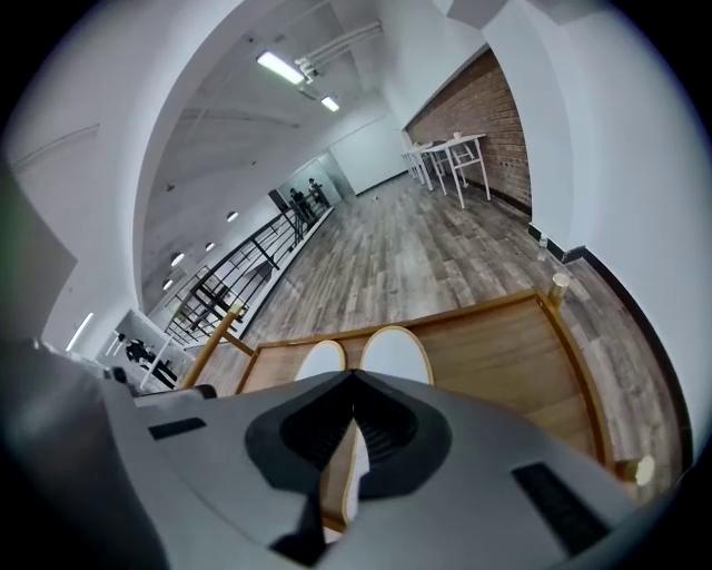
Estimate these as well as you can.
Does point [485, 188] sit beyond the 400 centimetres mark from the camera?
No
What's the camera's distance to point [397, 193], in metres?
3.539
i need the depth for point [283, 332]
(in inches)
69.0
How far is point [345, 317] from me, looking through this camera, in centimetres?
141.9
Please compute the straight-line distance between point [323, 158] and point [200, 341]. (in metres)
6.403
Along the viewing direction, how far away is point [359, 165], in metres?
4.751
